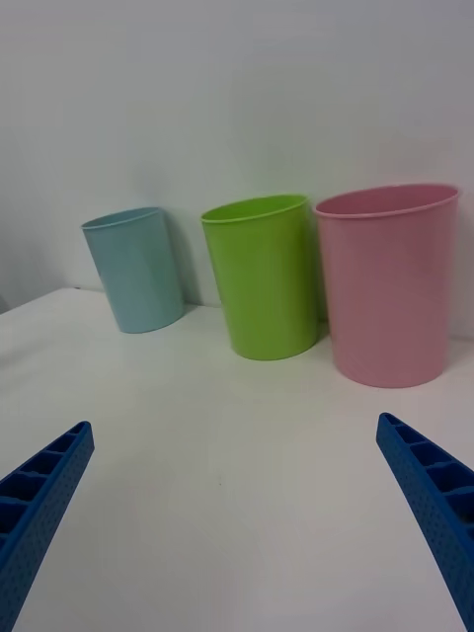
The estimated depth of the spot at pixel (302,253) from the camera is 53.4 cm.
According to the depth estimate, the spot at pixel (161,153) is 68.4 cm from the camera.
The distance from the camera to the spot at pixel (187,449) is 45.6 cm.
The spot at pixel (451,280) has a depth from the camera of 42.3 cm.
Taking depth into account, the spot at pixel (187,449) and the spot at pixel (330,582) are 21.0 cm apart.
